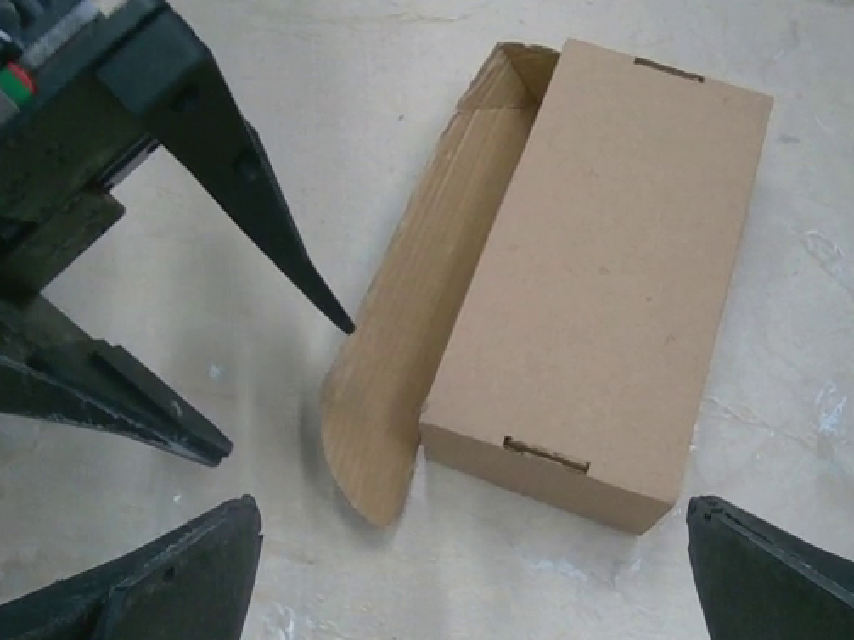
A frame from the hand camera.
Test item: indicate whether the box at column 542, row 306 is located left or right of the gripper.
Right.
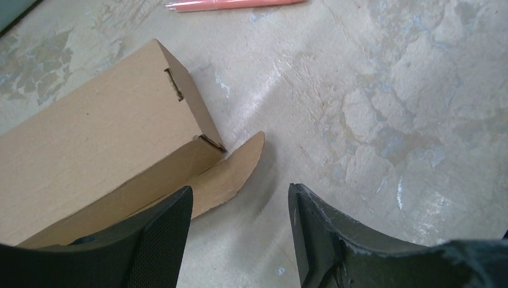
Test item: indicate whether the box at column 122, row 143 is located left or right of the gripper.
Left.
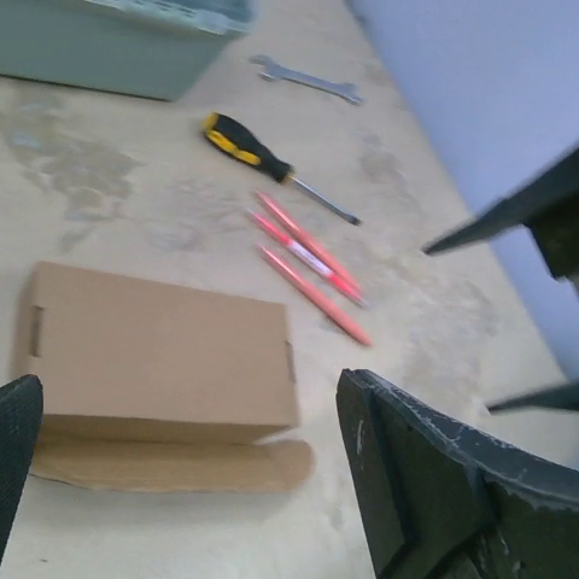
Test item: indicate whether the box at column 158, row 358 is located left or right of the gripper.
Left.
